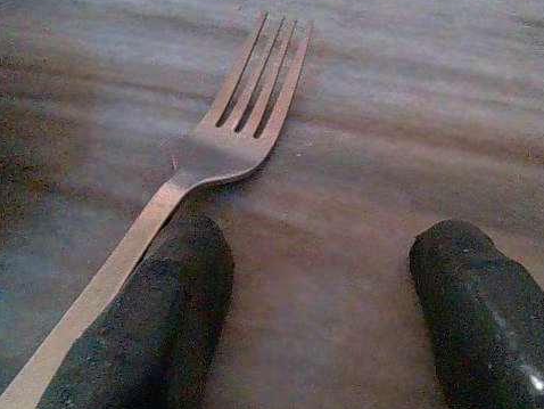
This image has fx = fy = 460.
> Depth to the silver metal fork @ (208, 163), please.
The camera is 11.6 centimeters from the silver metal fork @ (208, 163).
> Estimate the distance that separates the silver metal fork @ (208, 163) and the spot at (245, 123).
About 2.1 centimeters.
> What distance is the spot at (280, 117) from the camera at?
The camera is 12.9 centimeters from the spot at (280, 117).
> camera to the spot at (231, 348) longer than camera to the spot at (245, 123)? (Y/N)
N
> What's the depth to the spot at (214, 319)?
Approximately 8.8 centimeters.
> Is the camera more than 10 centimeters away from the spot at (159, 75)? (Y/N)
Y
> Distance, the spot at (231, 348) to the spot at (280, 117)?
Approximately 6.6 centimeters.
